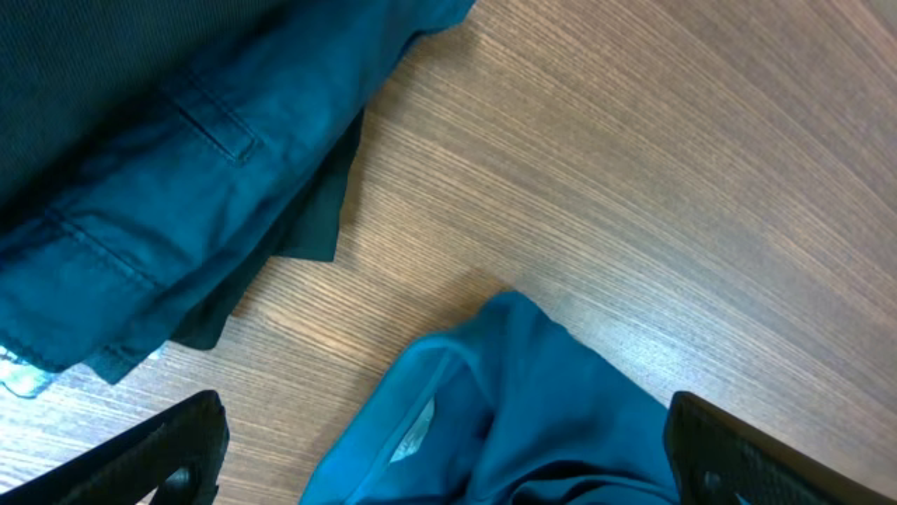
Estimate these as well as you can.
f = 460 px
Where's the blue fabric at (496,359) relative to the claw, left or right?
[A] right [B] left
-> A
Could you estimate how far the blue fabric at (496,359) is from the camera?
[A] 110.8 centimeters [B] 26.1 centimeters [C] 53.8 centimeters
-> B
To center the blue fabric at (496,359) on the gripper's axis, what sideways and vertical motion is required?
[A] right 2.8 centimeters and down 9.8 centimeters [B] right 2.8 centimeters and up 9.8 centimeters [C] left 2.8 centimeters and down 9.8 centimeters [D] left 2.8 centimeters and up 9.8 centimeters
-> A
